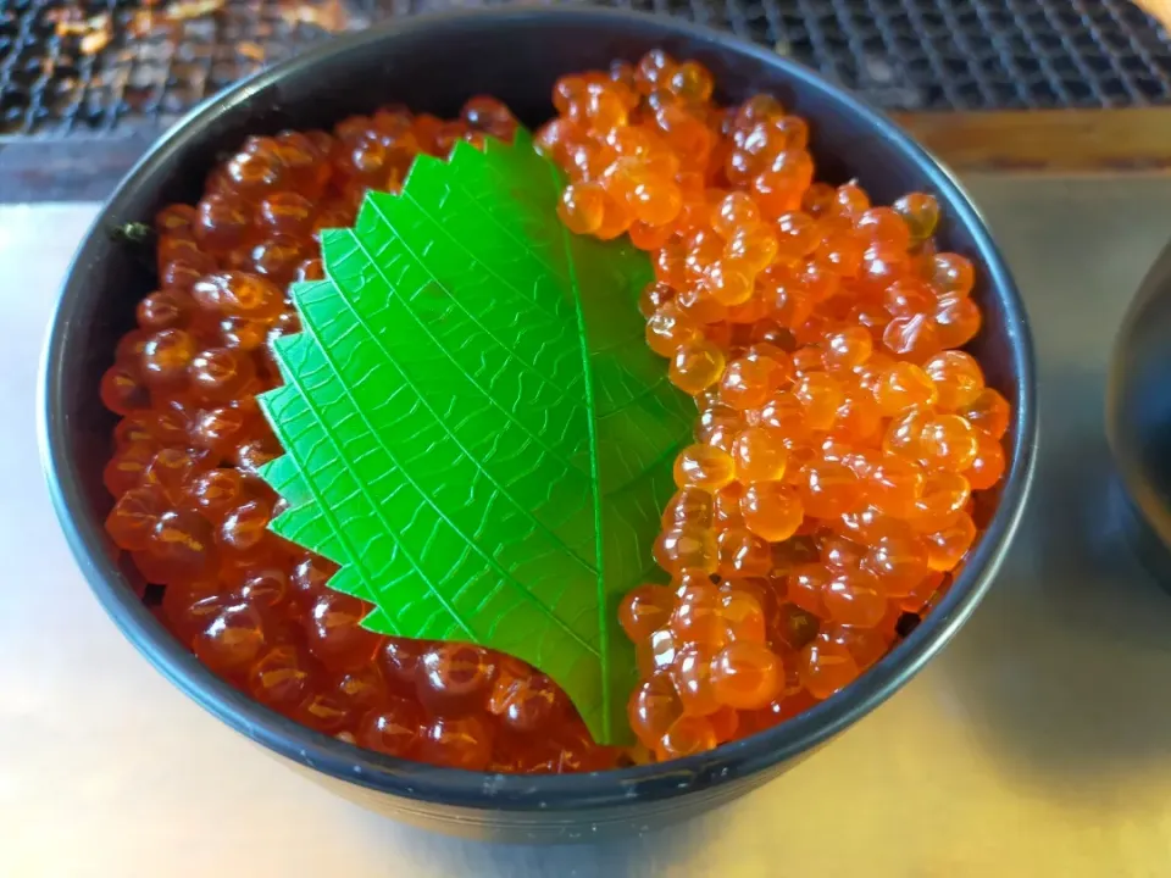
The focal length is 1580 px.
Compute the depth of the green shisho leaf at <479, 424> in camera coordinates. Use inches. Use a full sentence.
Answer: The depth of the green shisho leaf at <479, 424> is 7.1 inches.
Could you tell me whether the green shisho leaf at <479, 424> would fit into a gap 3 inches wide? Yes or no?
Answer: Yes.
